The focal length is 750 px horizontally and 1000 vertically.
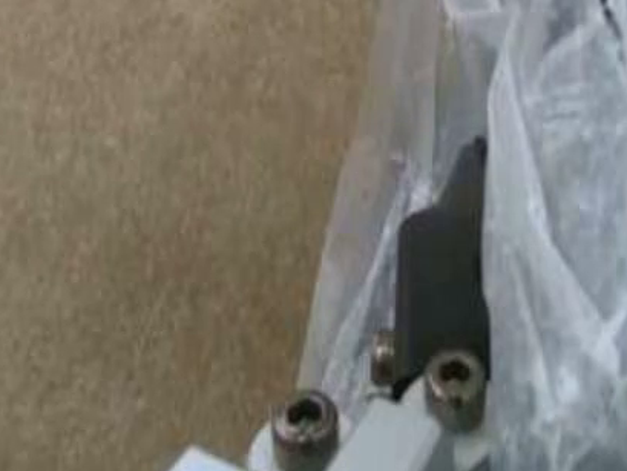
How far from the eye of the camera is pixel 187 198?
1.500 ft

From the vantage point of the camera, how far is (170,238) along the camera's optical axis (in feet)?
1.47

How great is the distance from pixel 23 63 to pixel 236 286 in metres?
0.18

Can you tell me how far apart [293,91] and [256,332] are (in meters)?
0.13

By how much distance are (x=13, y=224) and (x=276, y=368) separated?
0.526 feet

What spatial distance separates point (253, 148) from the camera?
1.551 ft

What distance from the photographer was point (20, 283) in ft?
1.43

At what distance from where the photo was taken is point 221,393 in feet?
1.35

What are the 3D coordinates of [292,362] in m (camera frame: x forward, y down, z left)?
(0.418, 0.052, 0.009)

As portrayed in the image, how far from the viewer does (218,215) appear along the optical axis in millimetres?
453

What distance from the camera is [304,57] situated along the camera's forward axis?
1.647 ft

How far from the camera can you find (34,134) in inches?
18.63

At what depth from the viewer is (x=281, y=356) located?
16.49 inches

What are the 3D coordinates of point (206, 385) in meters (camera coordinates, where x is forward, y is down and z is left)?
(0.412, 0.059, 0.054)

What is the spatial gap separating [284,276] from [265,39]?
13.5cm

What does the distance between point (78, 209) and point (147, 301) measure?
61mm

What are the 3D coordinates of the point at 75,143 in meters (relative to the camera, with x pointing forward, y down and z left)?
(0.471, -0.041, 0.137)

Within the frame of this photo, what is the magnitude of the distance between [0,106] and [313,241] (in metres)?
0.20
